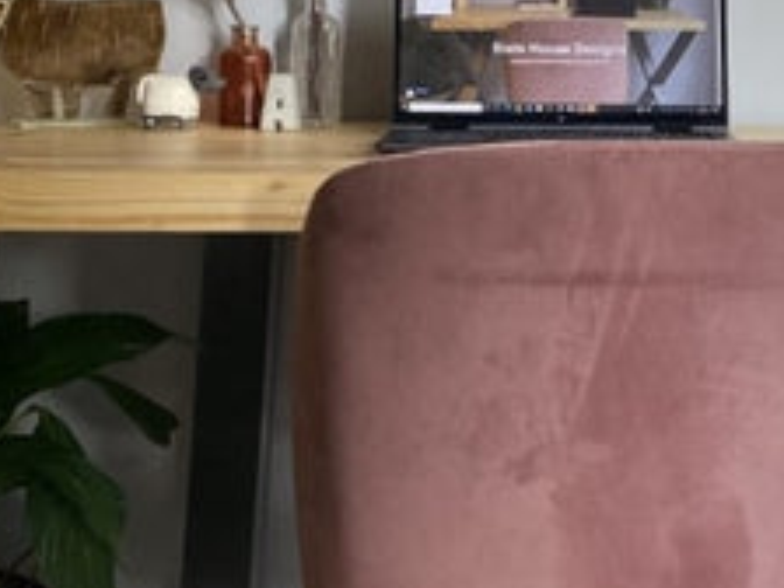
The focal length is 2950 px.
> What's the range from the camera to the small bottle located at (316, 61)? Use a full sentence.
In camera coordinates, the small bottle located at (316, 61) has a depth of 2.69 m.
